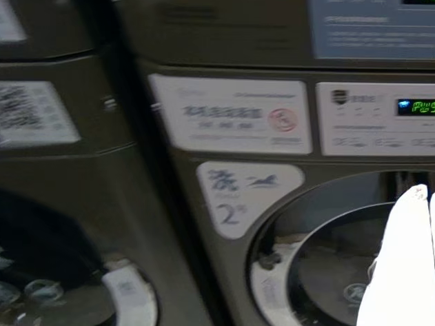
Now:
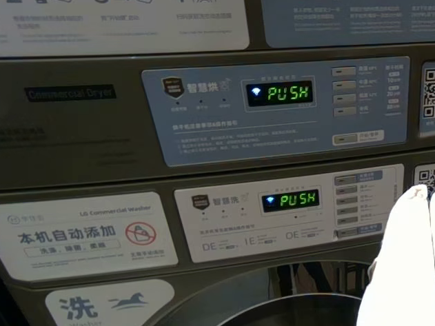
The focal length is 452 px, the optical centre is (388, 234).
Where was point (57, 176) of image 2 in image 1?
[221, 55]
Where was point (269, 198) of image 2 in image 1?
[404, 102]
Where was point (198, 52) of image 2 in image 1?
out of view
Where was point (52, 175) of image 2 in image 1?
[216, 54]
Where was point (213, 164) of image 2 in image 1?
[357, 60]
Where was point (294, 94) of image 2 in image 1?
out of view
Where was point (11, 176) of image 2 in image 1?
[184, 51]
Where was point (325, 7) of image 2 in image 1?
out of view
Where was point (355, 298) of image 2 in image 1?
out of view
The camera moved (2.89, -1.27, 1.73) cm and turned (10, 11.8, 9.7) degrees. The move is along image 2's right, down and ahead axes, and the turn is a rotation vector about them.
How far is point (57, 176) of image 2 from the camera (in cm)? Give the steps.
Match in image 1: (221, 55)
Lens distortion: too large to triangulate
Depth by eye ≈ 47.1 cm
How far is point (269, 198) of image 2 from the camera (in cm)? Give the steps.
Match in image 1: (404, 102)
Lens distortion: small
Corrected for the turn = (404, 102) rotated by (-10, -11.8, -9.7) degrees = (296, 190)
Shift in x = 296 - 269 = 27 px
Pixels from centre = 296 - 388 = -92 px
Depth = (focal length * move right - pixels from centre * move ahead) / shift = (452 * 2.89 - (-92) * 1.73) / 27 = (1306.28 - (-159.16)) / 27 = 1465.44 / 27 = 54.3 cm
